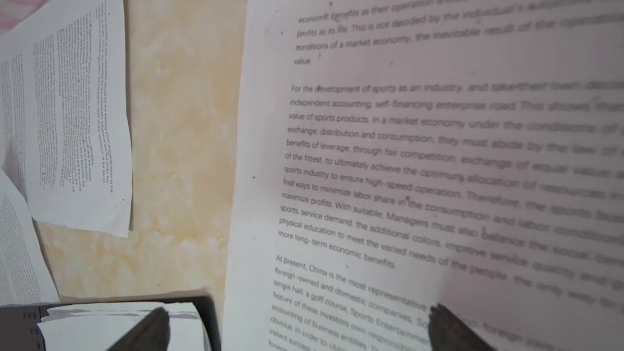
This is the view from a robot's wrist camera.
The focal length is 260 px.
how do i move the hand so it points straight at the sheet at (62, 122), left/right and up/down
=> Roughly 8.8 inches to the left and 0.6 inches up.
How far does the hand need to go straight ahead to be even with the sheet at (62, 122)?
=> 7.4 inches forward.
